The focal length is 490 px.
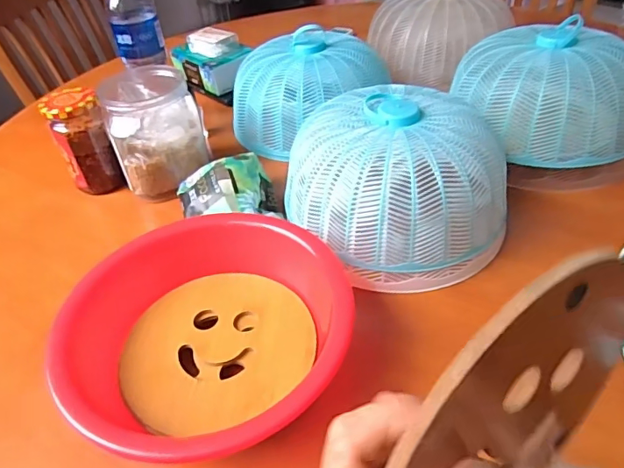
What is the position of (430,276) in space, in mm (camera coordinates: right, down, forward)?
(114, 41, 472)

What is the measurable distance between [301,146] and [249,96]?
7.30 inches

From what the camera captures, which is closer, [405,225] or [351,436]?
[351,436]

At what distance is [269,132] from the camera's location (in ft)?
2.17

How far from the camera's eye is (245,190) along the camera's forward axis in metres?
0.53

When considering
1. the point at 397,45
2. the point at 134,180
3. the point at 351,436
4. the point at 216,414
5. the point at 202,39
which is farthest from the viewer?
the point at 202,39

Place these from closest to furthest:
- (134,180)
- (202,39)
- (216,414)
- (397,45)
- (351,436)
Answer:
(351,436) < (216,414) < (134,180) < (397,45) < (202,39)

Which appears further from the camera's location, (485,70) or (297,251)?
(485,70)

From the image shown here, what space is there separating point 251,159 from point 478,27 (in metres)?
0.40

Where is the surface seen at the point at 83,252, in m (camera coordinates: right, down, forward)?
(-0.279, 0.023, 0.604)

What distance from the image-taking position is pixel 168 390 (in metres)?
0.39

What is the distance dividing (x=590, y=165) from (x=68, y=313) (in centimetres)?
55.1

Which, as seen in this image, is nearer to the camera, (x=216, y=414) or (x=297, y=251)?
(x=216, y=414)

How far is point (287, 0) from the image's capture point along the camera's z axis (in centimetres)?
238.2

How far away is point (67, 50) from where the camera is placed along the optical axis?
4.072ft

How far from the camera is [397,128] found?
477 mm

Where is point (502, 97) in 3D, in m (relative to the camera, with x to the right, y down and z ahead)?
(0.217, -0.155, 0.562)

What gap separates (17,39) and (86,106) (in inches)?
27.48

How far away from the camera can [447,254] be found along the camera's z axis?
0.46m

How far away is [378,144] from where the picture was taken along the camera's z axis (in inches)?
18.49

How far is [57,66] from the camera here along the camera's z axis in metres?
1.20

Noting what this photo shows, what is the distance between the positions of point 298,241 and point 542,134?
0.32 m

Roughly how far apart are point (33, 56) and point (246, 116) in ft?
2.48
